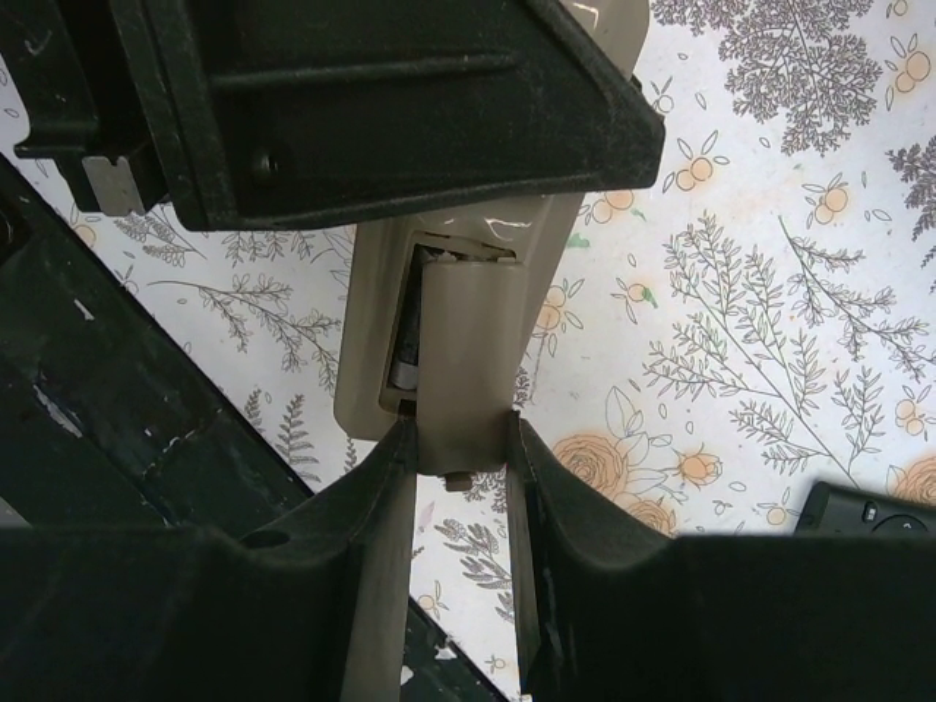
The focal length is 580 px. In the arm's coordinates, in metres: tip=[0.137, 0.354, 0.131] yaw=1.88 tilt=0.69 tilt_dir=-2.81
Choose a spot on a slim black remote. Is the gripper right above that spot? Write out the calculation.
Slim black remote: at (834, 511)
Going straight down, the gripper lands at: (463, 431)
Error right in the image ≈ 0.168 m
Error up in the image ≈ -0.072 m
Image right, in the arm's axes = (cos(yaw), sin(yaw)) = (cos(1.88), sin(1.88)) = (-0.304, 0.953)
Image up, in the arm's axes = (-sin(yaw), cos(yaw)) = (-0.953, -0.304)
Move = error right × image right + error up × image up = 0.168 × (-0.304, 0.953) + (-0.072) × (-0.953, -0.304) = (0.018, 0.182) m
Goal = tip + move = (0.137, 0.354) + (0.018, 0.182) = (0.155, 0.536) m
Length of the move = √(0.018² + 0.182²) = 0.183 m
Lined up (within 0.02 m)? 0.183 ≥ 0.02, so no
